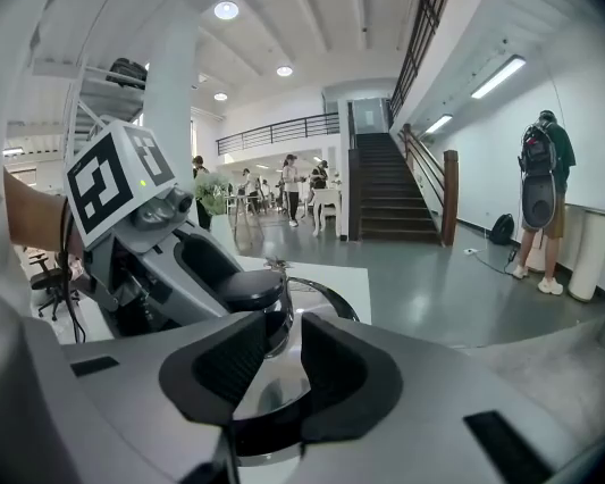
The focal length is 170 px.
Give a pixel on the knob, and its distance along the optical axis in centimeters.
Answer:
(277,264), 49.4 centimeters

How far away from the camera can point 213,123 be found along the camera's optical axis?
5.875 metres

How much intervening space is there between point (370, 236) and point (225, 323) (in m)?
2.675

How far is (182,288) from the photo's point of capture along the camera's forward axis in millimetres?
101

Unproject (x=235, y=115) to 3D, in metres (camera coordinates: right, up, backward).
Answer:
(-2.801, 5.468, -5.949)

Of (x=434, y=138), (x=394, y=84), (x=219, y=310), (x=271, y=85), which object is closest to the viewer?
(x=219, y=310)

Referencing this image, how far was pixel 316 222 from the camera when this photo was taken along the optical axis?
9.311 feet

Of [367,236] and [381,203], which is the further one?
[381,203]

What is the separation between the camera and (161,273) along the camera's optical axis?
9.5 centimetres

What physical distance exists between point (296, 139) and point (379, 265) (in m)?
6.012

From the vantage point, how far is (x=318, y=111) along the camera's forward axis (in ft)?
18.558

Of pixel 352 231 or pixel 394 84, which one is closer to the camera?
pixel 352 231

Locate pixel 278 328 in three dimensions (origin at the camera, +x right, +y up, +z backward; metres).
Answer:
(-0.020, -0.078, -0.144)

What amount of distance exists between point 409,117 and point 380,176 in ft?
5.086

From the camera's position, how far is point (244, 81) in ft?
16.829

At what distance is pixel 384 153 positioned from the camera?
13.430ft

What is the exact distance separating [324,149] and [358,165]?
431.0cm

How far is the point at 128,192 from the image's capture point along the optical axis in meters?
0.070
